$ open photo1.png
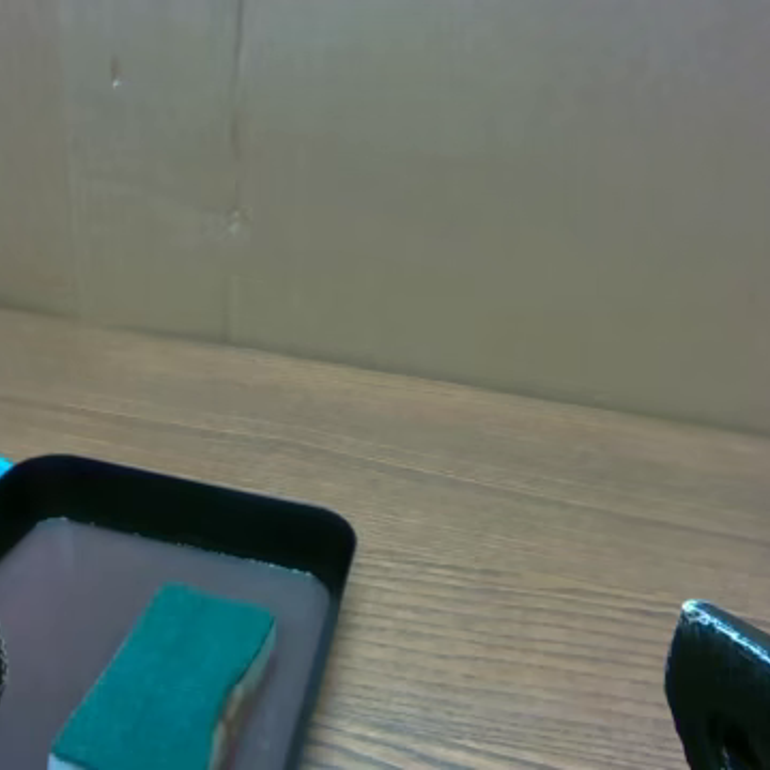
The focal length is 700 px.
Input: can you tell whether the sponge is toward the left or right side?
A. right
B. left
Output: B.
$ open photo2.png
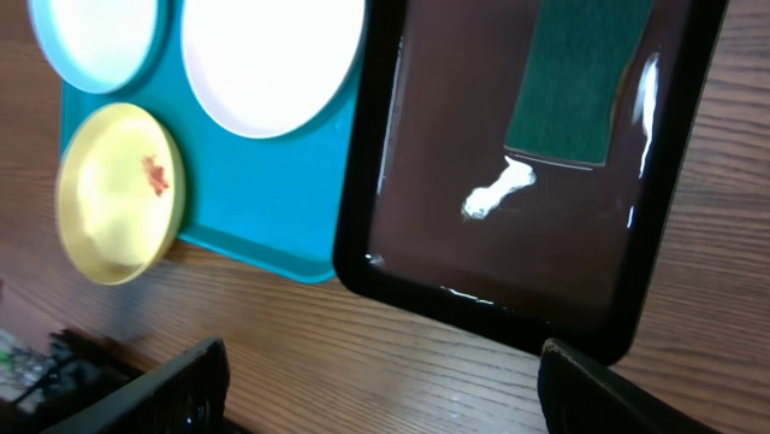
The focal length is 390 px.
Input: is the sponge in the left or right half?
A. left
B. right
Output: B.
